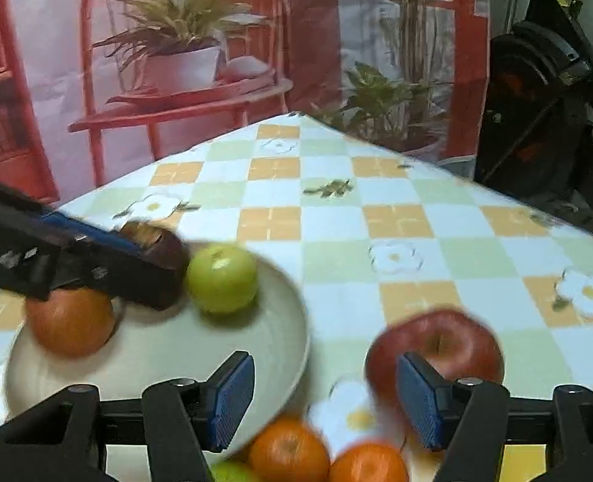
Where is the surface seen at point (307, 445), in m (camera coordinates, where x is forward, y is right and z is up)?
(0.195, 0.004, -0.092)

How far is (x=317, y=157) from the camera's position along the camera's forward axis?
0.512 metres

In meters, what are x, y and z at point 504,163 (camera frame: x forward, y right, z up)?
(1.181, 0.575, 0.216)

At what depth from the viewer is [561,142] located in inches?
38.23

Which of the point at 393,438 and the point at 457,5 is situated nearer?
the point at 393,438

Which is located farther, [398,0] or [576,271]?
[398,0]

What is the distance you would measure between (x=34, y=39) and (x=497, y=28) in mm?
1274

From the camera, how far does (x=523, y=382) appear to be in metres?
0.242

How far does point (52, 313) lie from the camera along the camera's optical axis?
0.816 ft

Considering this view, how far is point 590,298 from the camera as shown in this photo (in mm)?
293

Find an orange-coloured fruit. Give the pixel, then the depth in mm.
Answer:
(70, 323), 252 mm

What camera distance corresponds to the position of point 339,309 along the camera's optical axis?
310 mm

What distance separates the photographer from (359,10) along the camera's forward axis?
88.7 cm

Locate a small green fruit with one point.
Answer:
(233,477)

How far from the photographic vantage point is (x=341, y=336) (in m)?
0.288

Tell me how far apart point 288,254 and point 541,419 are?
29.1 centimetres

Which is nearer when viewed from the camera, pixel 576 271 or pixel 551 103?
pixel 576 271

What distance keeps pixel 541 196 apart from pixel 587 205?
12.9 centimetres

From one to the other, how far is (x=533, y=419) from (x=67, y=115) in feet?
3.086
